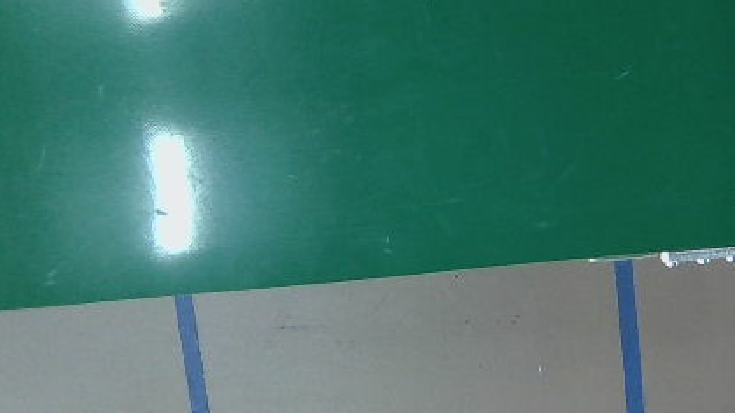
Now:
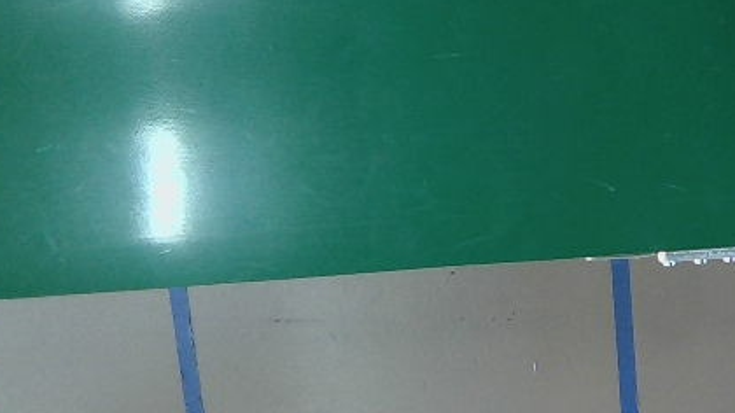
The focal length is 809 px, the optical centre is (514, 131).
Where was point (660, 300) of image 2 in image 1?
[664, 300]
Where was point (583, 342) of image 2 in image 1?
[588, 343]
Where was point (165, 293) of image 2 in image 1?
[170, 301]
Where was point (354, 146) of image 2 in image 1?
[356, 152]
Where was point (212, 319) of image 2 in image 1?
[218, 327]
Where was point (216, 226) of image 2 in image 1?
[219, 234]
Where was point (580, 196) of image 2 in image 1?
[582, 198]
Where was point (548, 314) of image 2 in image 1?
[553, 316]
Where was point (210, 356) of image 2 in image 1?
[217, 363]
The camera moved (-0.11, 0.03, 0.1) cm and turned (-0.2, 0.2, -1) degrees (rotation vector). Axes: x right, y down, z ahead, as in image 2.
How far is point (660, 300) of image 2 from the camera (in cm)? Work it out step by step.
Same point in image 1: (664, 300)
Lens distortion: small
Without the rotation = (664, 300) rotated by (0.2, -0.2, 1) degrees = (658, 300)
Parallax in x = 658 - 660 = -2 px, too small to triangulate
Estimated depth ~ 45.2 cm
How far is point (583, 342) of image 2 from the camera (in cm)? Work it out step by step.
Same point in image 1: (588, 343)
Lens distortion: small
Without the rotation = (588, 343) rotated by (0.2, -0.2, 1) degrees = (581, 341)
Parallax in x = 581 - 583 = -2 px, too small to triangulate
Estimated depth ~ 45.5 cm
